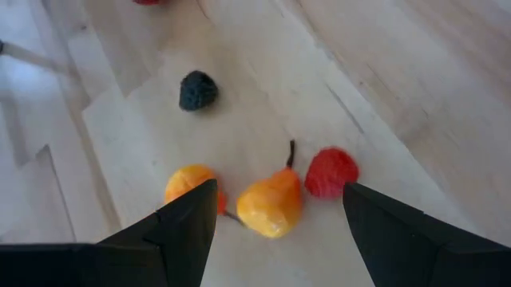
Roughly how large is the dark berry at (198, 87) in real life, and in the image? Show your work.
Physical span ≈ 2.4 cm
Edge pixels: (198, 70), (198, 110)
Span in pixels = 110 − 70 = 40 px
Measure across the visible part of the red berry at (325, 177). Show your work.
Physical span ≈ 2.6 cm
Edge pixels: (310, 193), (349, 154)
Span in pixels = √((349 − 310)² + (193 − 154)²) = 55 px
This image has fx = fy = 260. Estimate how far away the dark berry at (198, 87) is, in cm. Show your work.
Distance = focal length × physical span / span in pixels = 260 × 2.4 / 40 = 15.6 cm
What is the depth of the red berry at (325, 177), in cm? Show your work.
Distance = focal length × physical span / span in pixels = 260 × 2.6 / 55 = 12.3 cm
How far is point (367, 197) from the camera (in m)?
0.088
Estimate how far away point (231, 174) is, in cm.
15.6
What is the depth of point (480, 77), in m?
0.120
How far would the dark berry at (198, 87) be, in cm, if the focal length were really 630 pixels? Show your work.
Distance = focal length × physical span / span in pixels = 630 × 2.4 / 40 = 37.8 cm
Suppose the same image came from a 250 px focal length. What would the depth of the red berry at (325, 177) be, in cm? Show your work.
Distance = focal length × physical span / span in pixels = 250 × 2.6 / 55 = 11.8 cm
